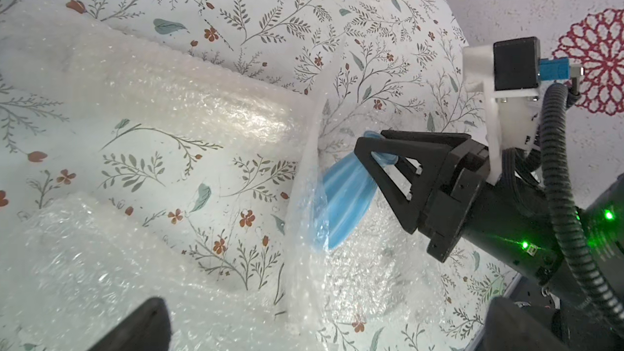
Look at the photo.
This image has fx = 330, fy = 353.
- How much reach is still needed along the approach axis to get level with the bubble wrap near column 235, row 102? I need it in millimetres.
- 216mm.
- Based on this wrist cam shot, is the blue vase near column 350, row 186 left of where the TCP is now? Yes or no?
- No.
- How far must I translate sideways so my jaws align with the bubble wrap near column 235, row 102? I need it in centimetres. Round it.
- Should be 9cm to the left.
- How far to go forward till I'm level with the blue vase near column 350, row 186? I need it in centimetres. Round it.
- Still 18cm.
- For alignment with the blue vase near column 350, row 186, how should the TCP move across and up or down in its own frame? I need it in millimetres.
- Move the gripper 17mm to the right and 93mm down.
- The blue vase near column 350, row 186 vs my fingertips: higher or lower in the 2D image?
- In the 2D image, the blue vase near column 350, row 186 appears higher than the fingertips.
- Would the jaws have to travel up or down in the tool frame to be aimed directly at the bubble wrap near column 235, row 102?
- Move down.
